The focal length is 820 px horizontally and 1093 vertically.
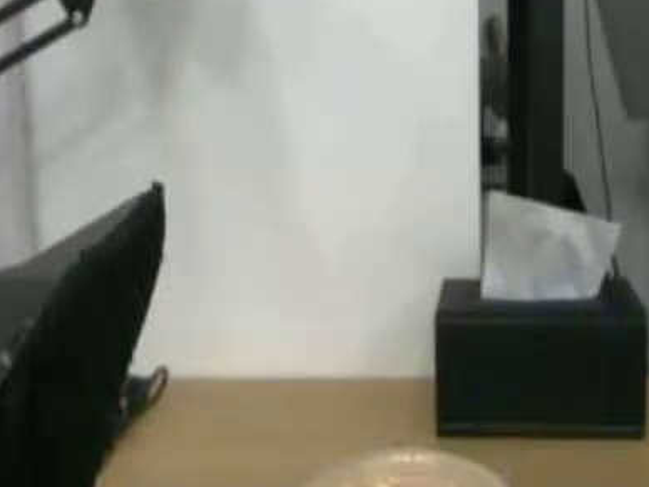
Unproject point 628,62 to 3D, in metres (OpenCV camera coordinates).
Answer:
(0.826, -0.371, 2.157)

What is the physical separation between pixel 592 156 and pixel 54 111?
2449mm

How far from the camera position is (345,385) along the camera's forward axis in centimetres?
92.4

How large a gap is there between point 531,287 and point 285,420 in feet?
0.886

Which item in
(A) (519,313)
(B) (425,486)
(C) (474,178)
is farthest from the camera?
(C) (474,178)

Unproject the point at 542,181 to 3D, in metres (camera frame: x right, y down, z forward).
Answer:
(0.277, -0.060, 1.017)

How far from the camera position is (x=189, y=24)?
0.952 meters

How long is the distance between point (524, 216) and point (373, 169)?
206 mm

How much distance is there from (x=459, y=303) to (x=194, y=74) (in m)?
0.377

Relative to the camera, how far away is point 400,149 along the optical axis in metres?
0.924

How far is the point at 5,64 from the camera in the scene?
80.5 cm

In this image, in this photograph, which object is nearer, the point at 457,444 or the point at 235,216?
the point at 457,444

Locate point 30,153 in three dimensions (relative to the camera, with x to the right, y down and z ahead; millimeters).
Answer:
(-342, -80, 1000)

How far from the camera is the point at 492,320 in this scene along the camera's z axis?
0.757 metres

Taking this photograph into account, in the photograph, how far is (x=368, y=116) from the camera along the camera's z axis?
927 mm

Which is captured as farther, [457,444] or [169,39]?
[169,39]

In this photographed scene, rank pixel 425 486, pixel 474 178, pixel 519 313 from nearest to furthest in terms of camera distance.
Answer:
pixel 425 486 < pixel 519 313 < pixel 474 178

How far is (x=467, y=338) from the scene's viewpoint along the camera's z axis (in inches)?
30.04

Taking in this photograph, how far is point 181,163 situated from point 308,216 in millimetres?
156

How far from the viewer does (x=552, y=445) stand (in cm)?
74.6

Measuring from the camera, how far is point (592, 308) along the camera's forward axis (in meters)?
0.758

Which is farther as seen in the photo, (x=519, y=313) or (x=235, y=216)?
(x=235, y=216)

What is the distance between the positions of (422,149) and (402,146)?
2.3 cm
